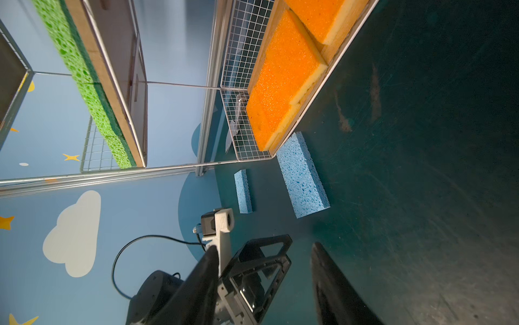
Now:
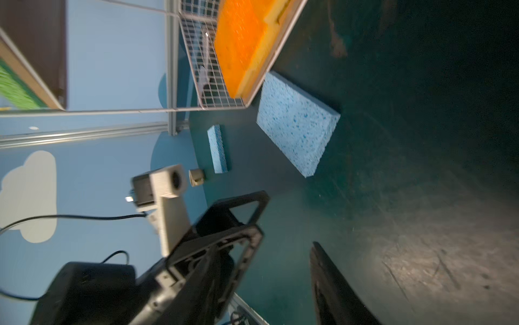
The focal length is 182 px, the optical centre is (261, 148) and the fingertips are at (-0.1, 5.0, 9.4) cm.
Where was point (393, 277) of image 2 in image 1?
[408, 313]
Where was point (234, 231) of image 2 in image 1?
[271, 258]
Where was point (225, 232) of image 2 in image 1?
[264, 259]
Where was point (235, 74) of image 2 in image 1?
[264, 134]
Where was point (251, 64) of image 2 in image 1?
[277, 128]
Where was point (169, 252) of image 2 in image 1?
[222, 272]
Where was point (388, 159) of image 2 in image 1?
[390, 210]
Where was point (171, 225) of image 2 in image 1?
[223, 253]
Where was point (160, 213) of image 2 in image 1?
[219, 242]
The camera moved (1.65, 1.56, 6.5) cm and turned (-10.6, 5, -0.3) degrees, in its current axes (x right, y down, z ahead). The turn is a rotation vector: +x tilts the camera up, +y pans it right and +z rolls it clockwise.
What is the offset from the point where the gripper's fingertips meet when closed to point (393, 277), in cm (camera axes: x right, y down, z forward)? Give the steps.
Same point in image 1: (408, 313)
Lens distortion: small
Without the rotation = (408, 313) rotated by (10.6, -5, 0.3) degrees = (367, 254)
Parallax in x = 367 - 393 = -26 px
Pixels from centre = 367 - 261 = 106 px
Depth = (focal length × move right - pixels from centre × move ahead) / parallax = (182 × 1.65 - 106 × 6.5) / (-26) = (300.3 - 689) / (-26) = -388.7 / (-26) = 14.9 cm
Right of the camera ≈ 10.8 cm
Down from the camera ≈ 9.9 cm
From the fingertips = (right, down, depth) - fingertips = (10.8, 9.9, 14.9) - (-0.1, 5.0, 9.4) = (10.9, 4.9, 5.5) cm
Is that point where the fingertips would close? no
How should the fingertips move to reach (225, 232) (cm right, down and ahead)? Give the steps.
Same point in image 1: (264, 259)
Lens distortion: small
Without the rotation = (264, 259) rotated by (10.6, -5, 0.3) degrees = (248, 217)
Parallax in x = 248 - 225 = 23 px
Pixels from centre = 248 - 261 = -13 px
Depth = (focal length × move right - pixels from centre × move ahead) / parallax = (182 × 1.65 - (-13) × 6.5) / 23 = (300.3 - (-84.5)) / 23 = 384.8 / 23 = 16.7 cm
Right of the camera ≈ -3.3 cm
Down from the camera ≈ 7.2 cm
From the fingertips = (right, down, depth) - fingertips = (-3.3, 7.2, 16.7) - (-0.1, 5.0, 9.4) = (-3.2, 2.2, 7.3) cm
Is that point where the fingertips would close? no
